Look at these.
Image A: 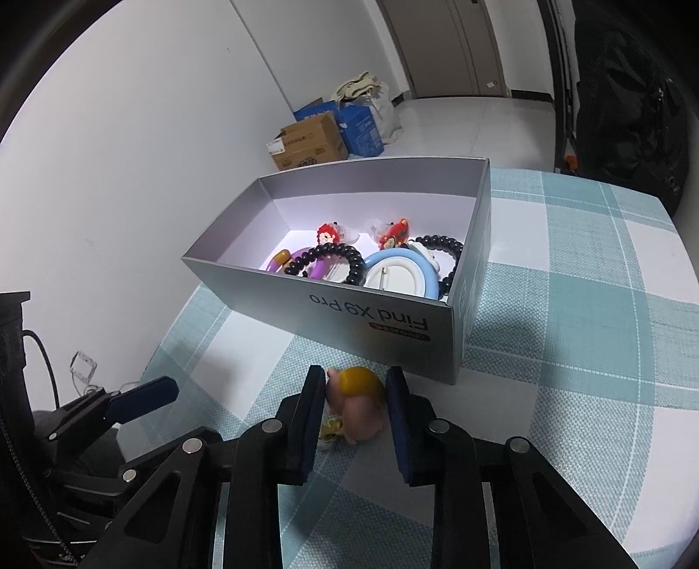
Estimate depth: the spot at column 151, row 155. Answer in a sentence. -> The spot at column 151, row 155 has a depth from the camera of 587mm.
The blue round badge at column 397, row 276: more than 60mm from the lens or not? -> yes
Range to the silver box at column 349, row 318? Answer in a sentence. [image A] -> The camera depth at the silver box at column 349, row 318 is 104mm.
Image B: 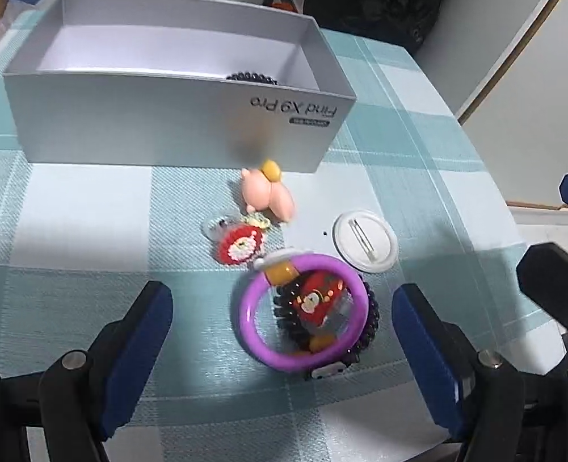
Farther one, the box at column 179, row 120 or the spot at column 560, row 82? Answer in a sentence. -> Seen from the camera, of the box at column 179, row 120 and the spot at column 560, row 82 the further one is the spot at column 560, row 82.
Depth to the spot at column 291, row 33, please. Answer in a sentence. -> The spot at column 291, row 33 has a depth from the camera of 221mm.
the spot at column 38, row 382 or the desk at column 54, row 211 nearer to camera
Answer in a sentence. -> Between the spot at column 38, row 382 and the desk at column 54, row 211, the one closer to the camera is the spot at column 38, row 382.
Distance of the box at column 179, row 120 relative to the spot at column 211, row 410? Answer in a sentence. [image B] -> A string stretched from the spot at column 211, row 410 to the box at column 179, row 120 would measure 134mm.
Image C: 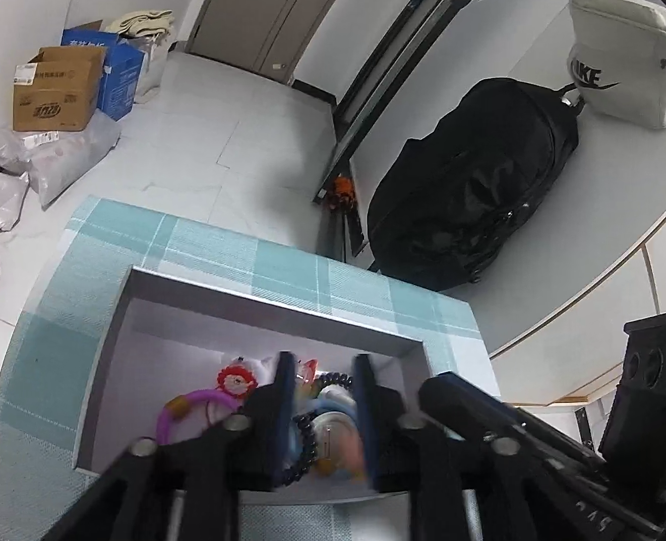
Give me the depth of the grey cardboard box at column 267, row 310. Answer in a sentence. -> Seen from the camera, the grey cardboard box at column 267, row 310 lies at a depth of 157mm.
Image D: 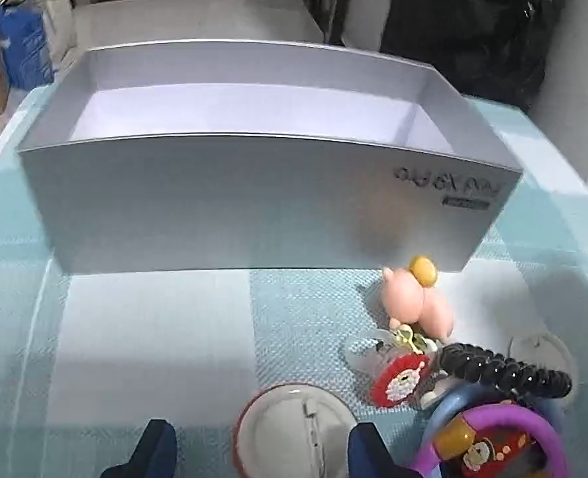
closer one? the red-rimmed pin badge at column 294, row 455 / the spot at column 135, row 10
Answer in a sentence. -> Between the red-rimmed pin badge at column 294, row 455 and the spot at column 135, row 10, the lens is nearest to the red-rimmed pin badge at column 294, row 455.
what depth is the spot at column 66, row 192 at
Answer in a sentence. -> The camera sees the spot at column 66, row 192 at a depth of 120mm.
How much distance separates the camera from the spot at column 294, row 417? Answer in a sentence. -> The camera is separated from the spot at column 294, row 417 by 118mm.
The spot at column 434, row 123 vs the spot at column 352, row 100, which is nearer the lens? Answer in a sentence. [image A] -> Between the spot at column 434, row 123 and the spot at column 352, row 100, the one that comes first in depth is the spot at column 352, row 100.
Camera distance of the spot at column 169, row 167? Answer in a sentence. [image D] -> The spot at column 169, row 167 lies at roughly 122mm from the camera.
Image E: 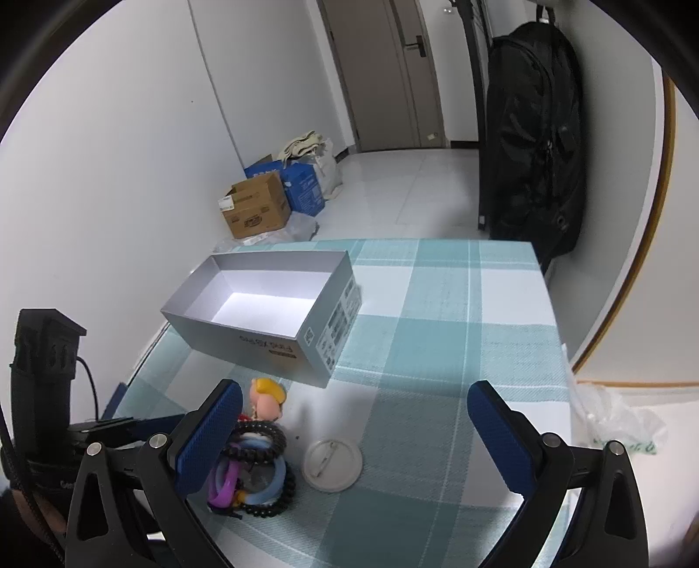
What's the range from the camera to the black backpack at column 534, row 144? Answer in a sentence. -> The range from the camera to the black backpack at column 534, row 144 is 268mm.
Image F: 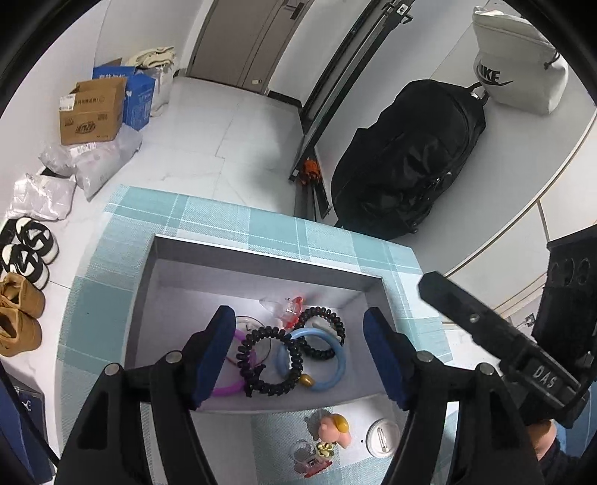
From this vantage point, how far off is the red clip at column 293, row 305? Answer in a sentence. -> The red clip at column 293, row 305 has a depth from the camera of 188mm.
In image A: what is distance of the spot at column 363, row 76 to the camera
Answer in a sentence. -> The spot at column 363, row 76 lies at roughly 970mm from the camera.
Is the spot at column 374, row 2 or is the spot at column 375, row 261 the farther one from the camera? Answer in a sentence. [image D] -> Comparing the spot at column 374, row 2 with the spot at column 375, row 261, the object at greater depth is the spot at column 374, row 2.
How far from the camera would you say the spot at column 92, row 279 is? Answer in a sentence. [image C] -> The camera sees the spot at column 92, row 279 at a depth of 161mm.
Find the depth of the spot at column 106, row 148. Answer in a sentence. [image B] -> As far as I can tell, the spot at column 106, row 148 is 165mm from the camera.
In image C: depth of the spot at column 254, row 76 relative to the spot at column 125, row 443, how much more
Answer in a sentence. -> The distance from the camera to the spot at column 254, row 76 exceeds that to the spot at column 125, row 443 by 1723mm.
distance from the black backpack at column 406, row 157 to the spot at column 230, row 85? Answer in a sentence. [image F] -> The estimated distance from the spot at column 230, row 85 to the black backpack at column 406, row 157 is 2164mm.
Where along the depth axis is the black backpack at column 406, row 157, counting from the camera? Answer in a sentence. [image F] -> The black backpack at column 406, row 157 is at a depth of 381mm.
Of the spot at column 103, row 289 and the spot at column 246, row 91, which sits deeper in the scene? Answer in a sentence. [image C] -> Measured from the camera, the farther of the spot at column 103, row 289 and the spot at column 246, row 91 is the spot at column 246, row 91.
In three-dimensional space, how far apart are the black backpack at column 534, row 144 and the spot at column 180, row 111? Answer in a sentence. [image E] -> The segment joining the black backpack at column 534, row 144 and the spot at column 180, row 111 has a length of 1239mm.
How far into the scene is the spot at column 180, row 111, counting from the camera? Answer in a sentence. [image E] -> The spot at column 180, row 111 appears at a camera distance of 733mm.
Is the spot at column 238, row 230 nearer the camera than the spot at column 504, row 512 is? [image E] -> no
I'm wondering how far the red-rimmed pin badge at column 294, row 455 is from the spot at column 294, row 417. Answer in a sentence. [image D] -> The spot at column 294, row 417 and the red-rimmed pin badge at column 294, row 455 sit about 12mm from each other.
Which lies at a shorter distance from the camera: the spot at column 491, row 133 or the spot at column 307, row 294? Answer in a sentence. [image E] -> Comparing the spot at column 491, row 133 with the spot at column 307, row 294, the nearer to the camera is the spot at column 307, row 294.
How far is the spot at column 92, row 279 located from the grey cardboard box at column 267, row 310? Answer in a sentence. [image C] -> Between the spot at column 92, row 279 and the grey cardboard box at column 267, row 310, the distance is 127mm.
